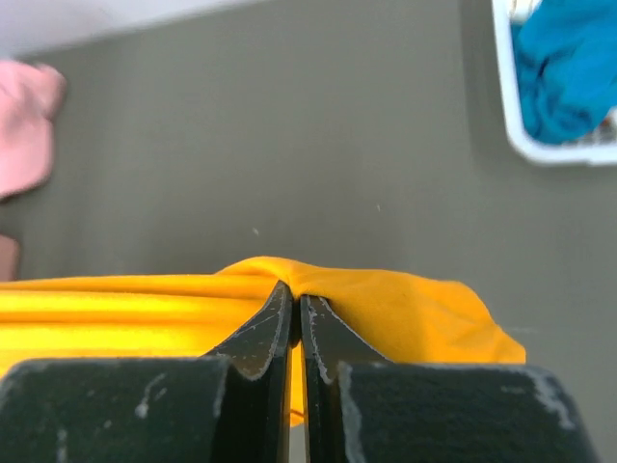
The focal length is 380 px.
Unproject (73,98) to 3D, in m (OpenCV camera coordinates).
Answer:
(-0.438, -0.254, 0.697)

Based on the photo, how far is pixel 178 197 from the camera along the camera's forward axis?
1.879 feet

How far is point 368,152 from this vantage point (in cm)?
49.7

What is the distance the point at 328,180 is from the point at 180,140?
258mm

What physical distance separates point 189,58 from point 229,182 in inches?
9.86

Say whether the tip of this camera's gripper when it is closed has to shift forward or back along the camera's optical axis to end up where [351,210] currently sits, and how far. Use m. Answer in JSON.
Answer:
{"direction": "forward", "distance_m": 0.338}

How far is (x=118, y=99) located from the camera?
661mm

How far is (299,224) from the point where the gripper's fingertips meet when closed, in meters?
0.357

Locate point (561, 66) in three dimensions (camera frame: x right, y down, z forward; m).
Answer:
(0.239, -0.159, 0.353)

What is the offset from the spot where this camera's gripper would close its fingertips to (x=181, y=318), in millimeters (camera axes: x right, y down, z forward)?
(-46, 13, 0)

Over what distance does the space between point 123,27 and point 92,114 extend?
0.176 m

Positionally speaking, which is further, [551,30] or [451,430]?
[551,30]

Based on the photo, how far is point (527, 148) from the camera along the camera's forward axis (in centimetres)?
34.0

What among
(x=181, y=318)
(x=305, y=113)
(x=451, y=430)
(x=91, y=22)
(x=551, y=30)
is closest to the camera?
(x=451, y=430)

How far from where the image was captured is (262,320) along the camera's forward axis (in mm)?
98

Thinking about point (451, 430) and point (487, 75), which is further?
point (487, 75)

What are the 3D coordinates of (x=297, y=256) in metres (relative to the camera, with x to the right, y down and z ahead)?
(-0.014, 0.028, 0.494)

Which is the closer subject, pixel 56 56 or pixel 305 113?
pixel 305 113

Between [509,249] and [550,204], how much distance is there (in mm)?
68

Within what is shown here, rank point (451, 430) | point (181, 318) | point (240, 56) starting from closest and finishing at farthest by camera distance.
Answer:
1. point (451, 430)
2. point (181, 318)
3. point (240, 56)

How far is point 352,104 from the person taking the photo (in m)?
0.520

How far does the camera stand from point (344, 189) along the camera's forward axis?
49.6 cm

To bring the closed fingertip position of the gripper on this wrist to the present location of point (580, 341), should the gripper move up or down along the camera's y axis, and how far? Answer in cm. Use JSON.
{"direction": "down", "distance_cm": 9.0}

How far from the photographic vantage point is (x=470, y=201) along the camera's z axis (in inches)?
17.54

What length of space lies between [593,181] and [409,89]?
24.2 centimetres

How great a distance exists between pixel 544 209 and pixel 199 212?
0.446 meters

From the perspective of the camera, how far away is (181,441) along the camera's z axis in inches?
1.16
